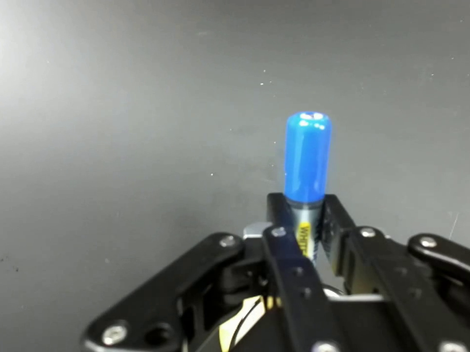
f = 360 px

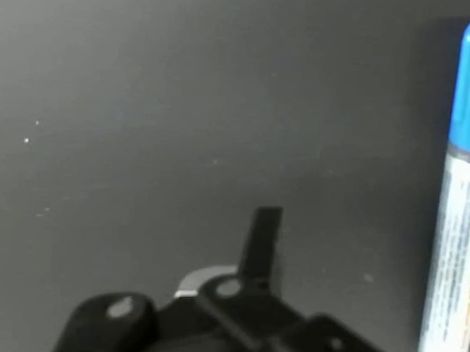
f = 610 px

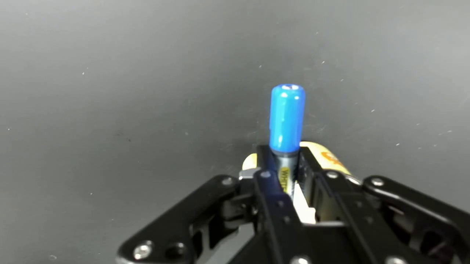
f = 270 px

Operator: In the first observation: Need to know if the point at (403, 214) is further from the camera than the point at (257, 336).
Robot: yes
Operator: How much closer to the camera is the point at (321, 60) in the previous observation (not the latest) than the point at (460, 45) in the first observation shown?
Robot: 18.1 cm
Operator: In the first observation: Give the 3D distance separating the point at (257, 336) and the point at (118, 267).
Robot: approx. 22.5 cm
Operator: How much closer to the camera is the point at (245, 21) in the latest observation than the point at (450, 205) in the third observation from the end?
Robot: 7.5 cm
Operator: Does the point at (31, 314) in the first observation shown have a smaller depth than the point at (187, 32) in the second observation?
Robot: no
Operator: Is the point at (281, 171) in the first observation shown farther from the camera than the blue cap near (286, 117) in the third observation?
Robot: yes
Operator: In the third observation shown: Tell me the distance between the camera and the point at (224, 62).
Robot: approx. 27.5 cm
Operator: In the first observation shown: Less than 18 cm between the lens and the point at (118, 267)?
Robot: no
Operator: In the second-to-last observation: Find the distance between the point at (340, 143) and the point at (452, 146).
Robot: approx. 3.5 cm
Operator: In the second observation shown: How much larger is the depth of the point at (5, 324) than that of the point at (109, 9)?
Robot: approx. 6.2 cm
